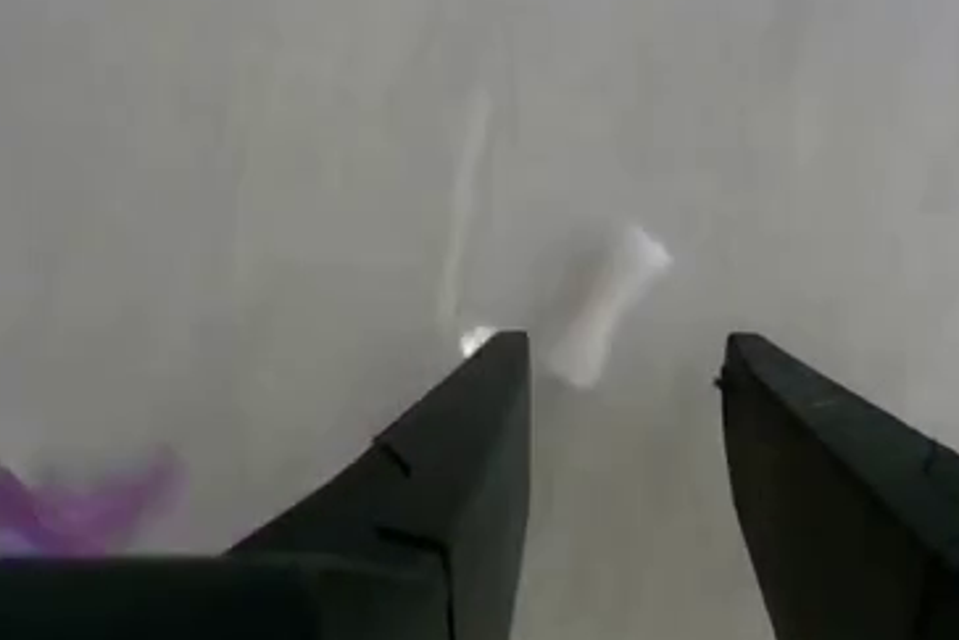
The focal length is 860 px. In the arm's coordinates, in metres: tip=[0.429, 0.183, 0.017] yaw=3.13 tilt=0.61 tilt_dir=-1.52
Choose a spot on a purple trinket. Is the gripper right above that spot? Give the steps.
Purple trinket: pixel (82, 501)
Going straight down, the gripper lands at: (641, 390)
Offset right in the picture ≈ -0.080 m
Offset up in the picture ≈ -0.016 m
Picture right, in the arm's axes = (cos(yaw), sin(yaw)) = (cos(3.13), sin(3.13)) = (-1.000, 0.012)
Picture up, in the arm's axes = (-sin(yaw), cos(yaw)) = (-0.012, -1.000)
Move = offset right · picture right + offset up · picture up = -0.080 · (-1.000, 0.012) + (-0.016) · (-0.012, -1.000) = (0.080, 0.015) m
New position = tip + move = (0.429, 0.183) + (0.080, 0.015) = (0.509, 0.198) m
Length of the move = √(0.080² + 0.015²) = 0.081 m
Lined up (within 0.02 m)? 0.081 ≥ 0.02, so no
